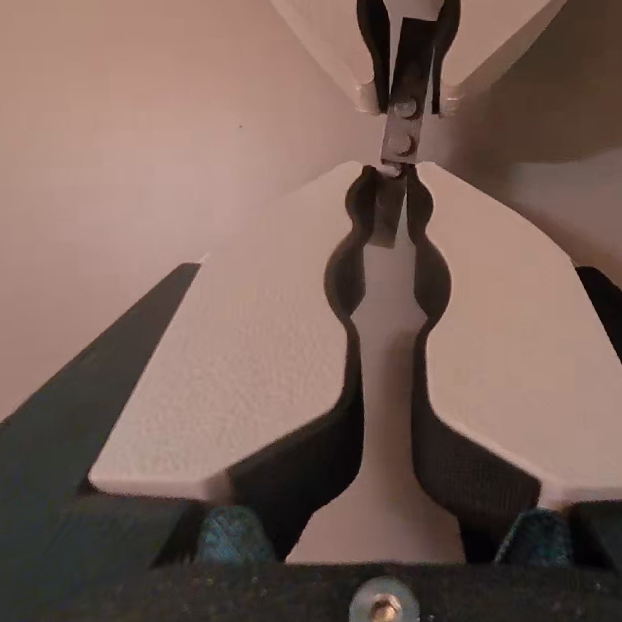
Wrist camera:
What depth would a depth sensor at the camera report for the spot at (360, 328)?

around 16.8 centimetres

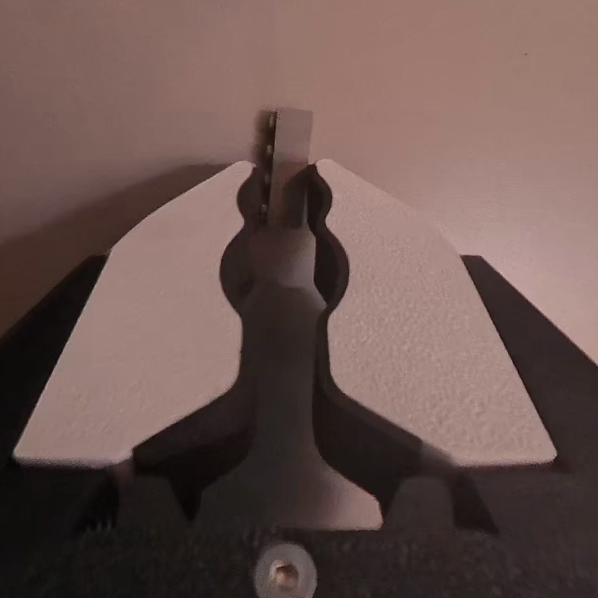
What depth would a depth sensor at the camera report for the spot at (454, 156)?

around 15.3 centimetres

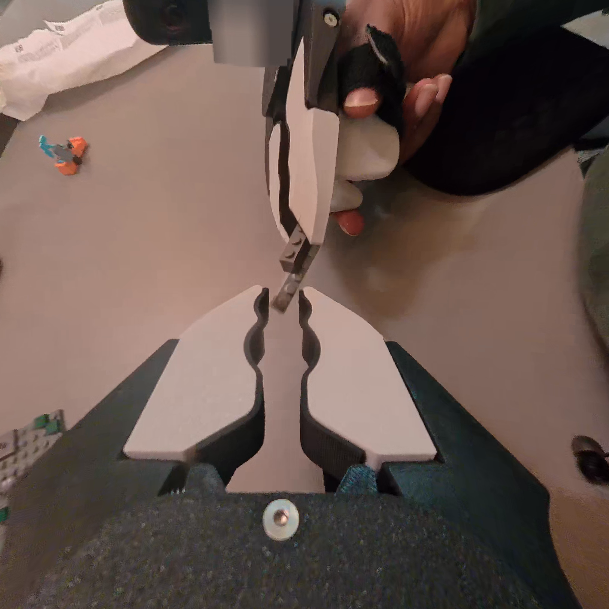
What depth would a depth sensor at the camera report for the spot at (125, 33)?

around 35.7 centimetres

